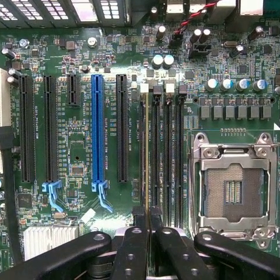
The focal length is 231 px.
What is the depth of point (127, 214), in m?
0.201
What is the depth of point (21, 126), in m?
0.193
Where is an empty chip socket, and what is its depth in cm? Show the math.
Pixel: (233, 189)
Edges: (189, 190), (276, 190)
Span in the image = 276 - 189 = 87 px
True span ~ 7.6 cm
Distance = focal length * true span / span in the image = 231 * 7.6 / 87 = 20.2 cm
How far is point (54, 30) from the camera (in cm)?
19.6
